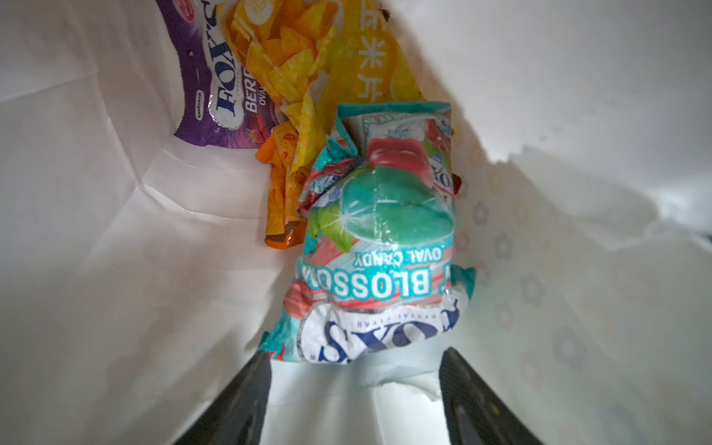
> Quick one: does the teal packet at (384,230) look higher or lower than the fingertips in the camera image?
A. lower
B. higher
B
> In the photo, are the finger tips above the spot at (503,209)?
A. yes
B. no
B
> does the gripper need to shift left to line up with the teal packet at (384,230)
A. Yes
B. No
B
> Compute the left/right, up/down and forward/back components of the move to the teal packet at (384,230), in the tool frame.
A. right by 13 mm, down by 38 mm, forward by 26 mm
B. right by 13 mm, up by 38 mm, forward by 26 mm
B
